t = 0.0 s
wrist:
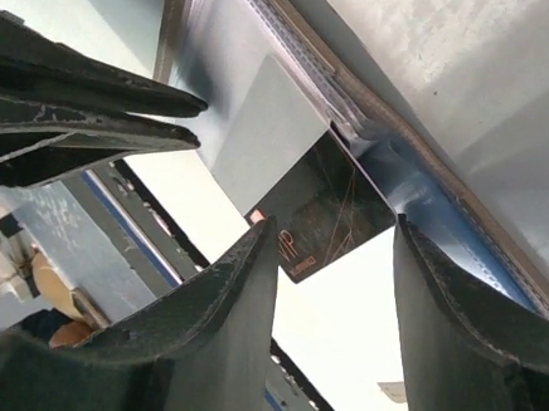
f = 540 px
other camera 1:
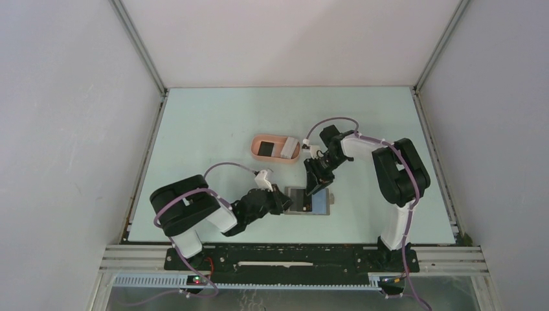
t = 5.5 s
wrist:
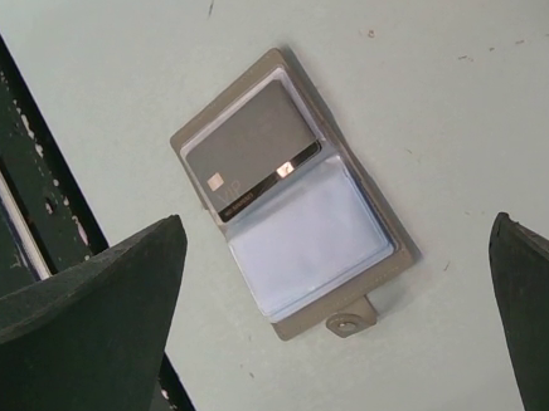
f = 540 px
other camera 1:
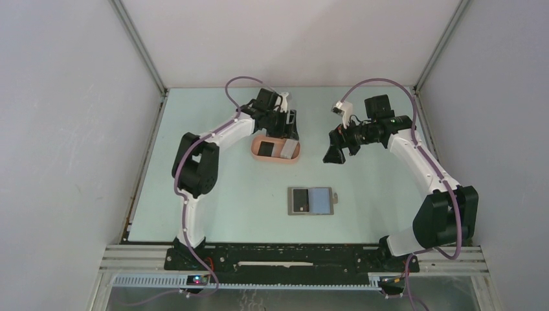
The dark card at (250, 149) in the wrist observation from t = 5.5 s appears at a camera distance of 34.6 centimetres.
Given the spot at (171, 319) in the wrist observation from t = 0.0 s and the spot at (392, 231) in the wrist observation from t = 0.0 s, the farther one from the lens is the spot at (392, 231) in the wrist observation from t = 0.0 s.
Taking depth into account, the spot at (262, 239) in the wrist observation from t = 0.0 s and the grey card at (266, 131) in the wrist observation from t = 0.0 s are 5.0 centimetres apart.
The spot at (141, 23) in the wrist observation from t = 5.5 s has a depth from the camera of 39.3 centimetres.
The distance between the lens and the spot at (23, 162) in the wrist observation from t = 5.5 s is 45.6 centimetres.
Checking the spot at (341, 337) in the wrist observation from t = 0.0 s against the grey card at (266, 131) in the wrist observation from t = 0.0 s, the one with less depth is the grey card at (266, 131) in the wrist observation from t = 0.0 s.
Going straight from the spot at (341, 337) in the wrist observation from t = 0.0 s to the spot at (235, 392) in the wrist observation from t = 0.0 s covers 15.2 centimetres.
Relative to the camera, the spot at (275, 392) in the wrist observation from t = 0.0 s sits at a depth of 35.2 centimetres.
